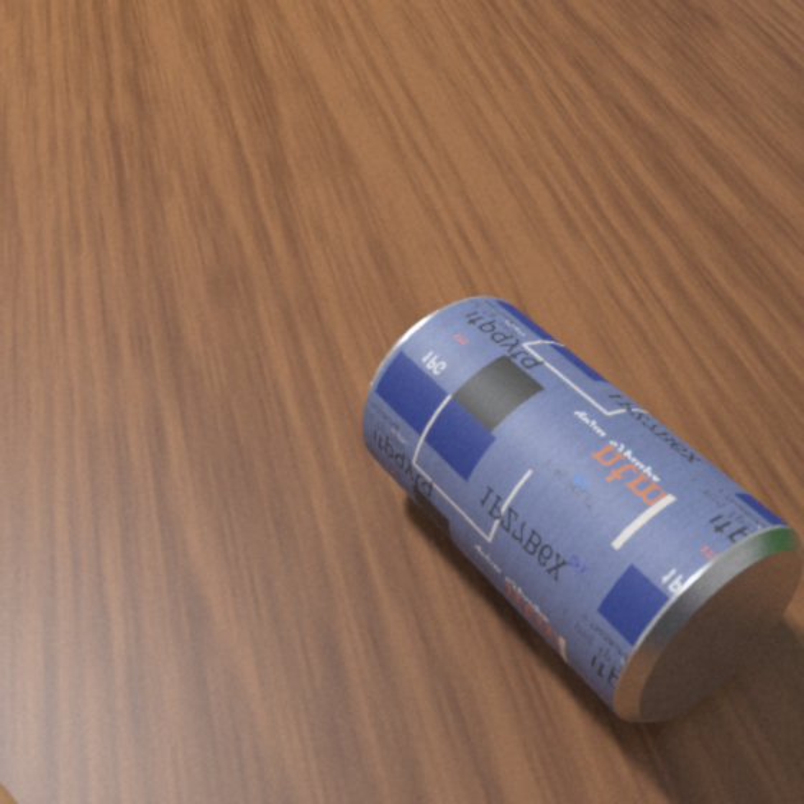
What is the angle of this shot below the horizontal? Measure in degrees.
44 degrees

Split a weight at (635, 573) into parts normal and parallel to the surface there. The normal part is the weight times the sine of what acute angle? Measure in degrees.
52 degrees

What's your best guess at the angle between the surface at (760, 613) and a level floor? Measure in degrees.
90 degrees

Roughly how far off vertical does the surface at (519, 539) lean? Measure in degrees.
27 degrees

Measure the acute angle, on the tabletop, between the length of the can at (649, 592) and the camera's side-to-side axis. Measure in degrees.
55 degrees

